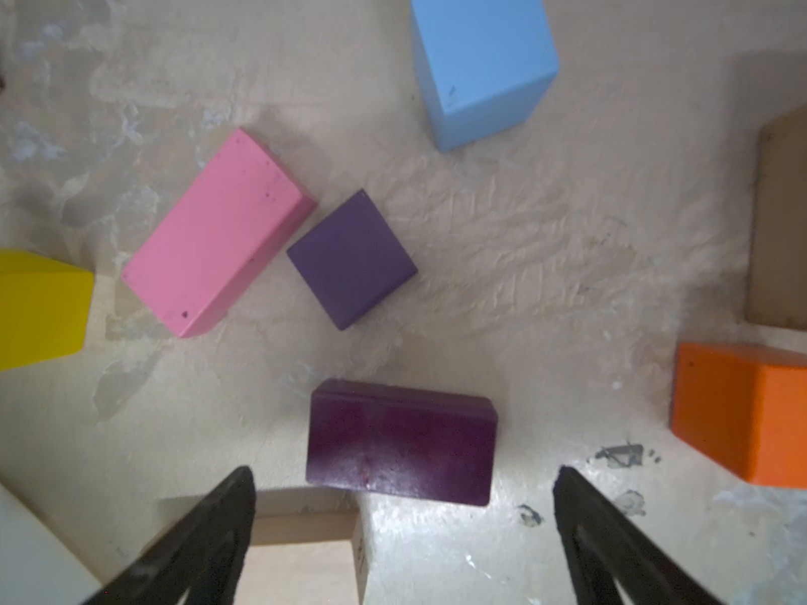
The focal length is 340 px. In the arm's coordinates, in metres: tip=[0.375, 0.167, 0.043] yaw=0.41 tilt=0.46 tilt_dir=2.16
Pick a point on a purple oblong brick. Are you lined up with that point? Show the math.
Purple oblong brick: pixel (400, 442)
Where the gripper would land: (411, 467)
Offset right in the image ≈ -0.003 m
Offset up in the image ≈ 0.008 m
Image right, in the arm's axes = (cos(yaw), sin(yaw)) = (cos(0.41), sin(0.41)) = (0.917, 0.399)
Image up, in the arm's axes = (-sin(yaw), cos(yaw)) = (-0.399, 0.917)
Move = offset right × image right + offset up × image up = -0.003 × (0.917, 0.399) + 0.008 × (-0.399, 0.917) = (-0.006, 0.006) m
Target = tip + move = (0.375, 0.167) + (-0.006, 0.006) = (0.369, 0.173) m
Length of the move = √((-0.006)² + 0.006²) = 0.008 m
Lined up (within 0.02 m)? 0.008 < 0.02, so yes
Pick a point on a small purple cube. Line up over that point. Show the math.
Small purple cube: pixel (350, 260)
Where the gripper would land: (411, 467)
Offset right in the image ≈ -0.019 m
Offset up in the image ≈ 0.062 m
Image right, in the arm's axes = (cos(yaw), sin(yaw)) = (cos(0.41), sin(0.41)) = (0.917, 0.399)
Image up, in the arm's axes = (-sin(yaw), cos(yaw)) = (-0.399, 0.917)
Move = offset right × image right + offset up × image up = -0.019 × (0.917, 0.399) + 0.062 × (-0.399, 0.917) = (-0.042, 0.049) m
Target = tip + move = (0.375, 0.167) + (-0.042, 0.049) = (0.333, 0.216) m
Length of the move = √((-0.042)² + 0.049²) = 0.065 m
Already lined up (within 0.02 m)? 0.065 ≥ 0.02, so no
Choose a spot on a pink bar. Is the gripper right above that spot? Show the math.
Pink bar: pixel (218, 236)
Where the gripper would land: (411, 467)
Offset right in the image ≈ -0.061 m
Offset up in the image ≈ 0.069 m
Image right, in the arm's axes = (cos(yaw), sin(yaw)) = (cos(0.41), sin(0.41)) = (0.917, 0.399)
Image up, in the arm's axes = (-sin(yaw), cos(yaw)) = (-0.399, 0.917)
Move = offset right × image right + offset up × image up = -0.061 × (0.917, 0.399) + 0.069 × (-0.399, 0.917) = (-0.083, 0.039) m
Target = tip + move = (0.375, 0.167) + (-0.083, 0.039) = (0.292, 0.206) m
Length of the move = √((-0.083)² + 0.039²) = 0.092 m
Lined up (within 0.02 m)? 0.092 ≥ 0.02, so no
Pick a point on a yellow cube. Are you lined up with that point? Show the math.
Yellow cube: pixel (5, 308)
Where the gripper would land: (411, 467)
Offset right in the image ≈ -0.123 m
Offset up in the image ≈ 0.047 m
Image right, in the arm's axes = (cos(yaw), sin(yaw)) = (cos(0.41), sin(0.41)) = (0.917, 0.399)
Image up, in the arm's axes = (-sin(yaw), cos(yaw)) = (-0.399, 0.917)
Move = offset right × image right + offset up × image up = -0.123 × (0.917, 0.399) + 0.047 × (-0.399, 0.917) = (-0.132, -0.006) m
Target = tip + move = (0.375, 0.167) + (-0.132, -0.006) = (0.243, 0.161) m
Length of the move = √((-0.132)² + (-0.006)²) = 0.132 m
Lined up (within 0.02 m)? 0.132 ≥ 0.02, so no
